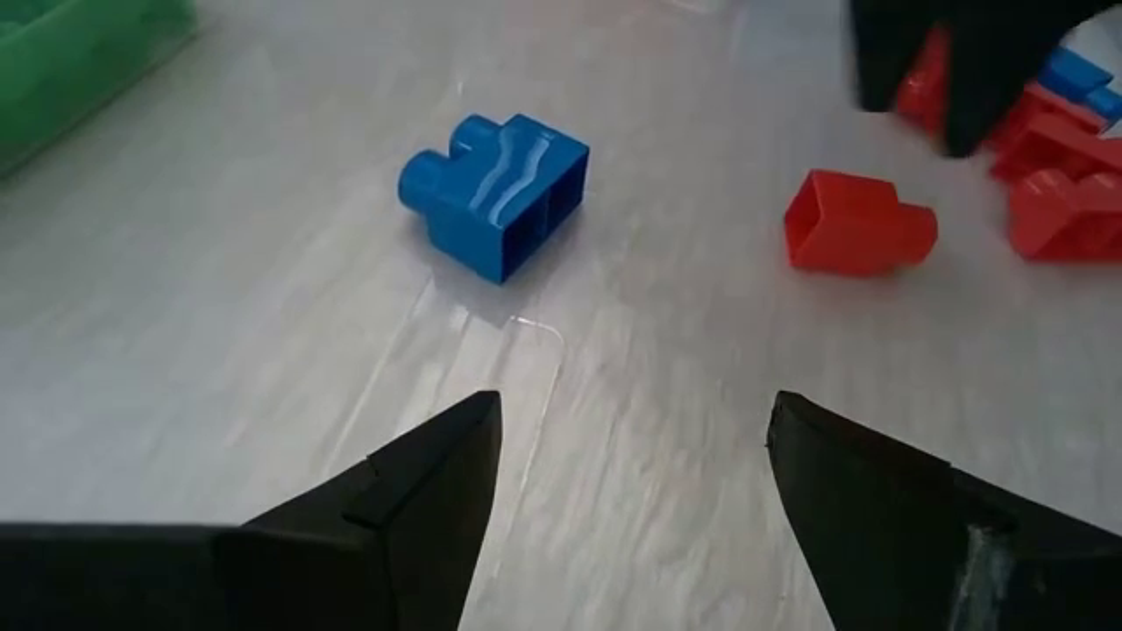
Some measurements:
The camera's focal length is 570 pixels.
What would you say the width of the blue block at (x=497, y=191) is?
6.8 centimetres.

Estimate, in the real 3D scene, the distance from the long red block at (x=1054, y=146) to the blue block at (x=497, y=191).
28.4 centimetres.

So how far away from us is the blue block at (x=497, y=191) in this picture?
21.2 centimetres.

